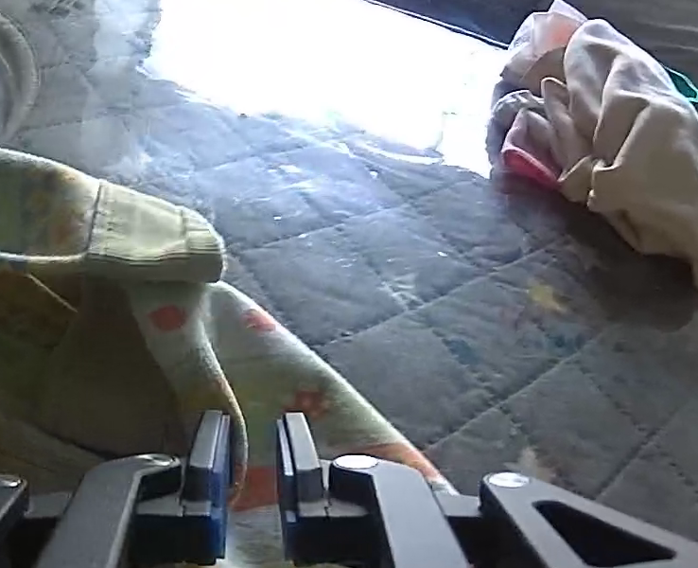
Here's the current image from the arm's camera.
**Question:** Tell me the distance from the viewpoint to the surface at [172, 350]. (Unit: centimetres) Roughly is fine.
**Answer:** 16 cm.

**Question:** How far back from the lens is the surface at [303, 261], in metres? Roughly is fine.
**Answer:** 0.28 m.

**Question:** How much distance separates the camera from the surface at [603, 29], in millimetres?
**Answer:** 470 mm.

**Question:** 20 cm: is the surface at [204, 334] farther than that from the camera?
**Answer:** No.

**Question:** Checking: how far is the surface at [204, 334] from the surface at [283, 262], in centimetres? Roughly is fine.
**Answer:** 12 cm.

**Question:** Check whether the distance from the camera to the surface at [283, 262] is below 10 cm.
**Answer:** No.

